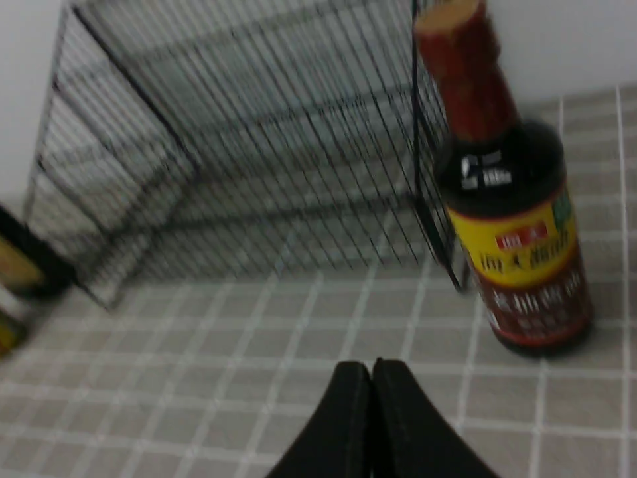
What's the depth of the tall brown-necked yellow-red-labelled bottle near (514, 226) in this frame? Reply in plain English.
Depth: 29.3 cm.
So how far away from us is pixel (80, 416) in this picture? Reply in plain English.
Roughly 52.2 cm.
Distance of pixel (537, 50) from the lens? Reply in plain English.
Depth: 54.8 cm.
Say the depth of pixel (275, 45). Reply in plain English.
The camera is 60.9 cm from pixel (275, 45).
what is distance of pixel (11, 318) to the camera
Reply in plain English.
Looks like 62.0 cm.
distance from camera to pixel (158, 186)? Reply in plain English.
Depth: 73.4 cm.
